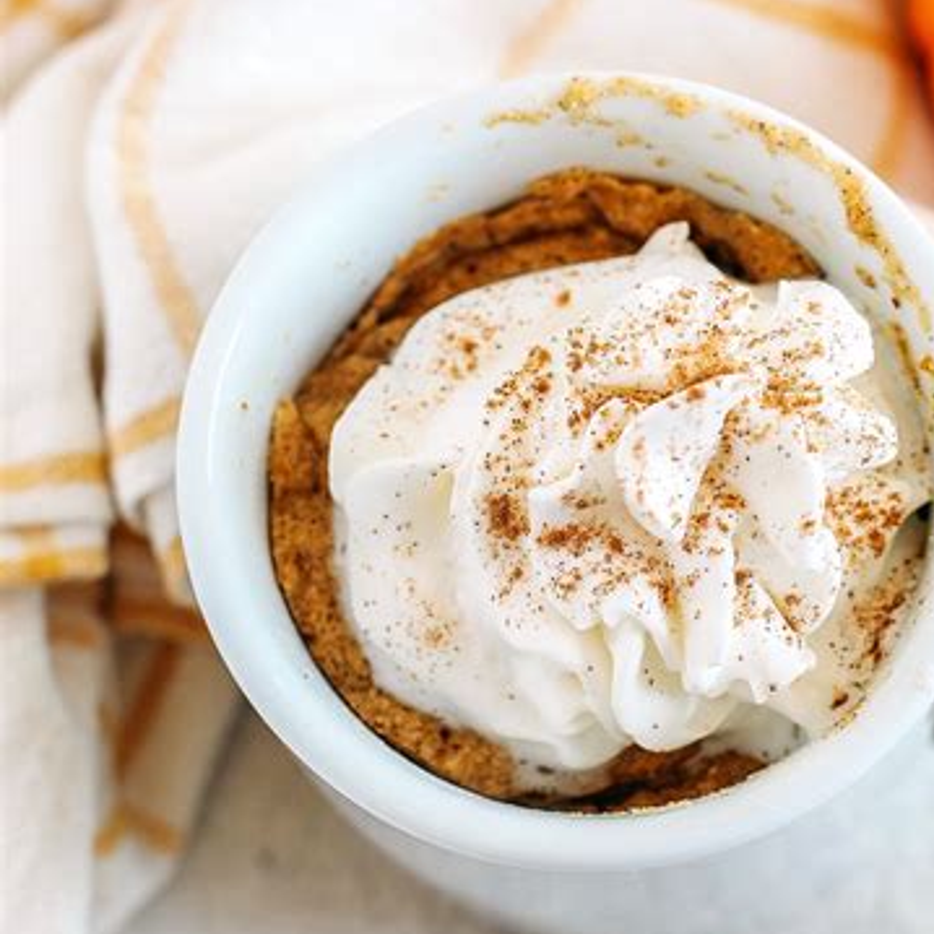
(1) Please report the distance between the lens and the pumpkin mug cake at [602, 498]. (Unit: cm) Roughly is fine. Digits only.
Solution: 34
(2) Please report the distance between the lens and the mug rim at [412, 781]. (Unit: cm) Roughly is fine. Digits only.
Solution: 33
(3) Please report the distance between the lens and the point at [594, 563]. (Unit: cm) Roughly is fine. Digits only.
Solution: 33
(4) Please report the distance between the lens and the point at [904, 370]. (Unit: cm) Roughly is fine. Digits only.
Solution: 35
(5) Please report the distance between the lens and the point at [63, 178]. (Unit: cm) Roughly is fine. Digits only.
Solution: 42
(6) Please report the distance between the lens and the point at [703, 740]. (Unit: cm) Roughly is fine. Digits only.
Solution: 34
